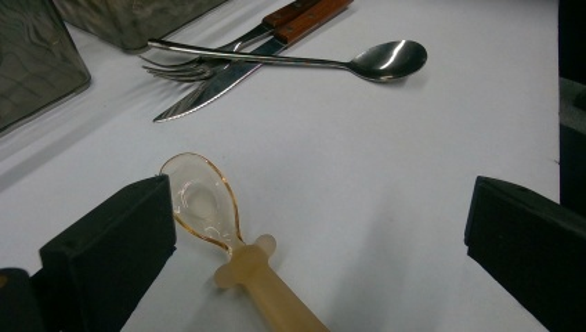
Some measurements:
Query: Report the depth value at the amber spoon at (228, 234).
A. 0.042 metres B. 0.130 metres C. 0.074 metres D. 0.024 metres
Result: B
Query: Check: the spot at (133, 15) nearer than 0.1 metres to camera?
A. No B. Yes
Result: A
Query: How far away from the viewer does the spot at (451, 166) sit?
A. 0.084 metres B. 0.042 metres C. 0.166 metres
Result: C
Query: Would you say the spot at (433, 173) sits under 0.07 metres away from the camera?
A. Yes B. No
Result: B
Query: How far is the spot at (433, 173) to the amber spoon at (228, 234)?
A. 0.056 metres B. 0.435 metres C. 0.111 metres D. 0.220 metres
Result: C
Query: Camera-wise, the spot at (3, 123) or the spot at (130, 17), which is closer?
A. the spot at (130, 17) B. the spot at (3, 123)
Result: B
